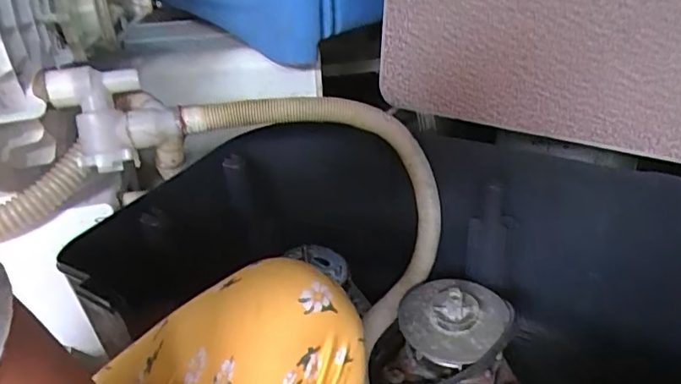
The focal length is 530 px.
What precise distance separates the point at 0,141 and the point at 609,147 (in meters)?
0.728

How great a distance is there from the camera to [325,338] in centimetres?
36.9

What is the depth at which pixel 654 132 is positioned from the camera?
64.2cm

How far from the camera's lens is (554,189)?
0.610 m

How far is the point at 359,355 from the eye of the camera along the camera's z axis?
401mm

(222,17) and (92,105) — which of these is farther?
(222,17)

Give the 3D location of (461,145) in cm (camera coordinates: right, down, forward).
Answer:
(16.1, -6.2, 70.8)

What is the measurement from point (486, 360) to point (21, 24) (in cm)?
64.9

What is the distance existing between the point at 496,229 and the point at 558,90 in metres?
0.196

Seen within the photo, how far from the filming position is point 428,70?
2.504 feet

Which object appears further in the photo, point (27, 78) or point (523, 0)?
point (523, 0)

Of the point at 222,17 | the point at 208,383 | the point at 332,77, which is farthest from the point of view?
the point at 332,77

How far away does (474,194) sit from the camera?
681 mm

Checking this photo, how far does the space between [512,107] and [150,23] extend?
0.717 meters

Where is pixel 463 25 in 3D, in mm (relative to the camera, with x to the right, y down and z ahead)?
(162, -218, 703)

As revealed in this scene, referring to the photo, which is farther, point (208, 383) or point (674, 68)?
point (674, 68)

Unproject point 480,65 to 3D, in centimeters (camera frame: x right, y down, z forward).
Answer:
(18.8, -17.0, 72.0)

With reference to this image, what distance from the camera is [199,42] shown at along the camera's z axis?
3.239 ft

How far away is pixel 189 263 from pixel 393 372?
11.66 inches

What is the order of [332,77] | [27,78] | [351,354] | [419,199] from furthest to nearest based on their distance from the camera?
[332,77] → [419,199] → [27,78] → [351,354]

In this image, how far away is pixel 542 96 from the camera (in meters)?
0.703

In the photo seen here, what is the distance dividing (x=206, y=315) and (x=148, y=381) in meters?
0.056

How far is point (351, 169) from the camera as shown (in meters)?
0.732
